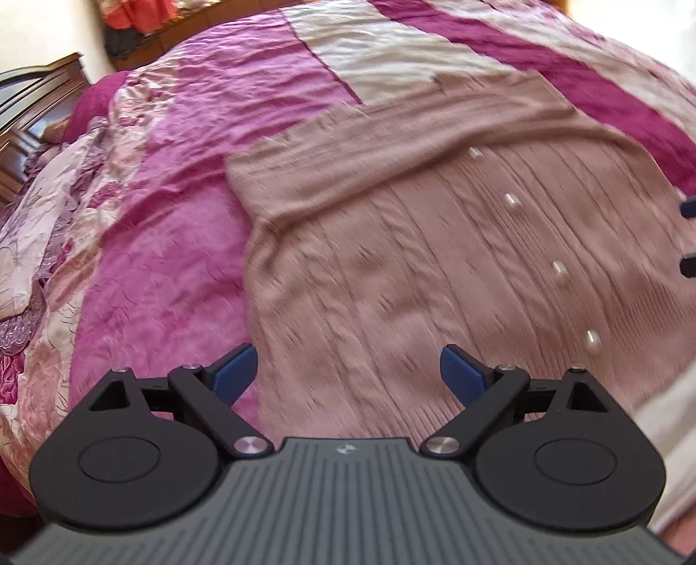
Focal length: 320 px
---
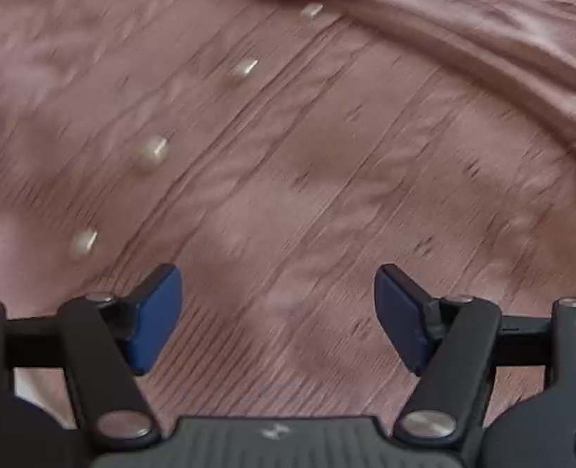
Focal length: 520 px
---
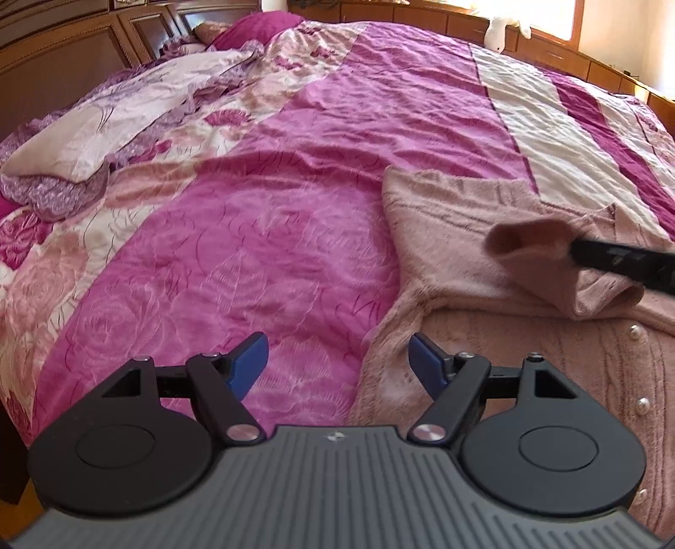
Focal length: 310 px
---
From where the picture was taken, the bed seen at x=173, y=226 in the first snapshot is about 35.3 cm away.
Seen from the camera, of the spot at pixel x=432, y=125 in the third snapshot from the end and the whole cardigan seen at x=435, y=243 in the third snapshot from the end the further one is the spot at pixel x=432, y=125 in the third snapshot from the end.
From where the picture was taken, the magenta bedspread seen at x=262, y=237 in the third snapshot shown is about 27.3 cm away.
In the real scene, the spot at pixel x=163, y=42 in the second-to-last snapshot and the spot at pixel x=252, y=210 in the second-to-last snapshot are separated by 14.4 cm, point to point.
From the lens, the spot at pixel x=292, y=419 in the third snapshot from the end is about 18.0 cm away.
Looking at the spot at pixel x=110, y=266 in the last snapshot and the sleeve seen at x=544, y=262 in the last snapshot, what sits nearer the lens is the sleeve seen at x=544, y=262 in the last snapshot.
